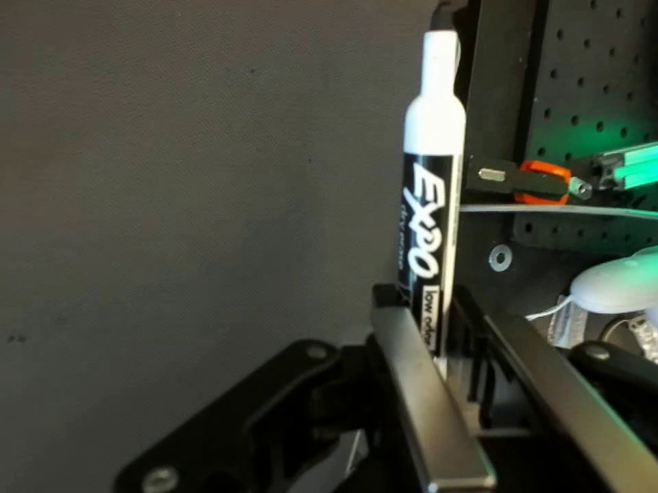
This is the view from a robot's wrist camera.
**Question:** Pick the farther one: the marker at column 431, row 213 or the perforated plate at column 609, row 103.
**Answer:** perforated plate

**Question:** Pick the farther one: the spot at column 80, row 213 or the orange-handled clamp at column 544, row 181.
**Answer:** orange-handled clamp at column 544, row 181

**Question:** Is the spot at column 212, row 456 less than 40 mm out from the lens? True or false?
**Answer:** false

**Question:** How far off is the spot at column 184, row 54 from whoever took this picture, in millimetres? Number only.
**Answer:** 247

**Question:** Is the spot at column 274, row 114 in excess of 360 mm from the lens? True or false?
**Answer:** false

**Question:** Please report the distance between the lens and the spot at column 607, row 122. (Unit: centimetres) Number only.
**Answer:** 34.5

